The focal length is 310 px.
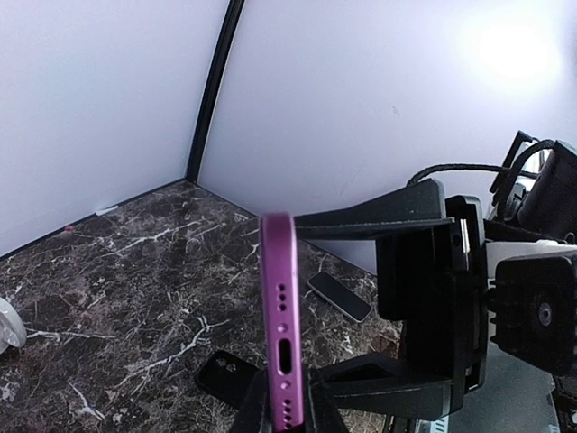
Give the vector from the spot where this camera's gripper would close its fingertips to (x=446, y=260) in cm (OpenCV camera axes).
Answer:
(8.3, -3.2, 5.1)

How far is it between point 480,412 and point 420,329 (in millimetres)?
539

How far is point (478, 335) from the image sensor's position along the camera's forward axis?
0.413 feet

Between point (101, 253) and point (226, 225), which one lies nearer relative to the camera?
point (101, 253)

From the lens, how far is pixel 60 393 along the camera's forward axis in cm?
28.5

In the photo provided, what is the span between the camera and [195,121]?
86.2 centimetres

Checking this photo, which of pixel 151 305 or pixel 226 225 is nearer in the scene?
pixel 151 305

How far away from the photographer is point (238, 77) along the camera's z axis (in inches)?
31.82

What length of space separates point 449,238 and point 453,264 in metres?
0.013

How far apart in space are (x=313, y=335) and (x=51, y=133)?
0.615m

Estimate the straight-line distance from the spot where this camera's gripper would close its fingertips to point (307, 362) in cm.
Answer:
42.6

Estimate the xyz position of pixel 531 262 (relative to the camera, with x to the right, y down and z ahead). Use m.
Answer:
(0.081, 0.014, 0.077)

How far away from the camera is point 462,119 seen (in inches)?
23.93

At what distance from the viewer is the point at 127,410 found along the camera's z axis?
310 mm

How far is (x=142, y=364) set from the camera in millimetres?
378

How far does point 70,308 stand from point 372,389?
476mm

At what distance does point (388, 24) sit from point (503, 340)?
0.737 metres

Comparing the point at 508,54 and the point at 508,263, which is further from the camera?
the point at 508,54

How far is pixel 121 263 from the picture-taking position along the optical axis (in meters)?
0.528

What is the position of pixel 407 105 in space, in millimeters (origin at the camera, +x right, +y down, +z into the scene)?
(298, -263, 654)

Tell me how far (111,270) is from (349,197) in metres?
0.587

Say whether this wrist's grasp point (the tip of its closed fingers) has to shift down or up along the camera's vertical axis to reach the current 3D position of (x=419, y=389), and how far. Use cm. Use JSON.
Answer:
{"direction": "down", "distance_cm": 2.2}

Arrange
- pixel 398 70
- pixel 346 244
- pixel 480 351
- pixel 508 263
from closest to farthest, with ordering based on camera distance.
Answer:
pixel 508 263
pixel 480 351
pixel 398 70
pixel 346 244

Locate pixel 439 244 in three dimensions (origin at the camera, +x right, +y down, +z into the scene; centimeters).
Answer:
(8.4, 1.4, 15.0)

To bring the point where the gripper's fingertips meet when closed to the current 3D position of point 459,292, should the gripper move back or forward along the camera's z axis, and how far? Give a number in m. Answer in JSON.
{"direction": "forward", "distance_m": 0.033}

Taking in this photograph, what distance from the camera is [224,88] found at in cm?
83.8

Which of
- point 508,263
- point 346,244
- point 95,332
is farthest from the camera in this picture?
point 346,244
